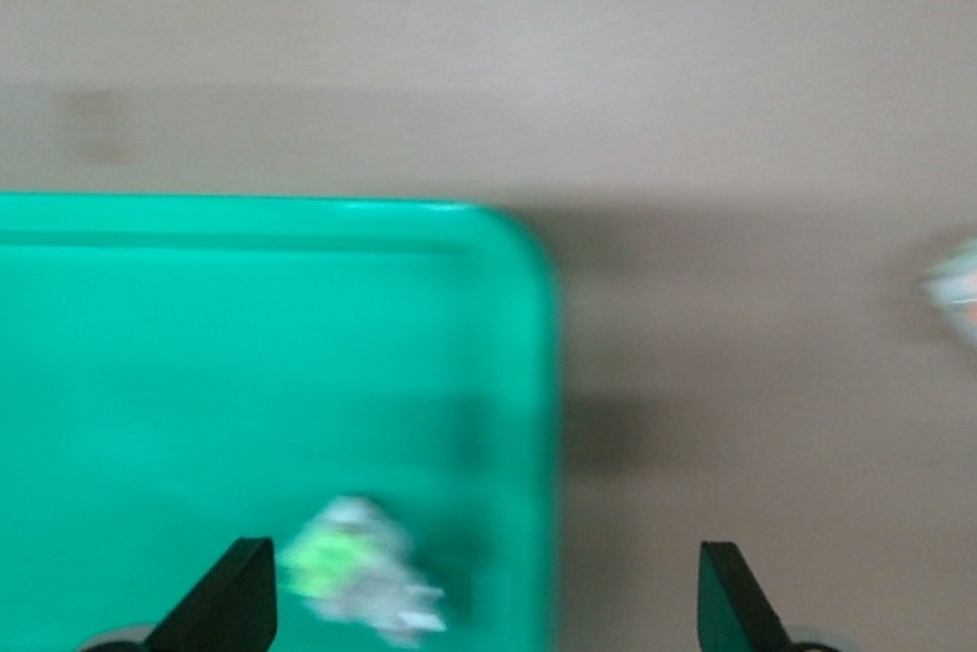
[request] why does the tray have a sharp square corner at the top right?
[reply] It doesn't, the tray's top right corner is rounded.
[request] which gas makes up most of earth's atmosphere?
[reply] Nitrogen makes up most of it, at about 78 percent.
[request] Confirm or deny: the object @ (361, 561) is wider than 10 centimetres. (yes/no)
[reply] No
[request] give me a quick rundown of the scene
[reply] A green tray sits on a grayish surface, with a small crinkly silver and bright green item in it. Part of another shiny item shows at the right edge. Two dark gripper fingers come in from the bottom, and the image is blurry.
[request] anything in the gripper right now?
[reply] No, the fingers are apart and don't appear to be holding anything.
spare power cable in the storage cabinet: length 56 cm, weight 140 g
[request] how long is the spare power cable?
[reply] The spare power cable is 56 cm long.
